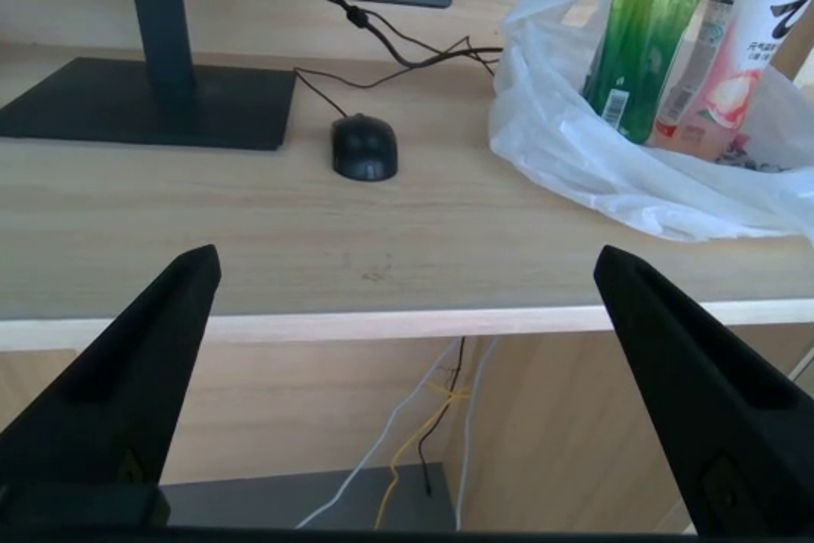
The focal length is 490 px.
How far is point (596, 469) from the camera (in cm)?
61.5
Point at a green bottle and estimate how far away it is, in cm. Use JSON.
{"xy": [648, 23], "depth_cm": 36.2}
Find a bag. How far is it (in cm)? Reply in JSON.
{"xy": [685, 198], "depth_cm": 31.4}
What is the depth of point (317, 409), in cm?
102.1
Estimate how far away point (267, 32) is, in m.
0.603
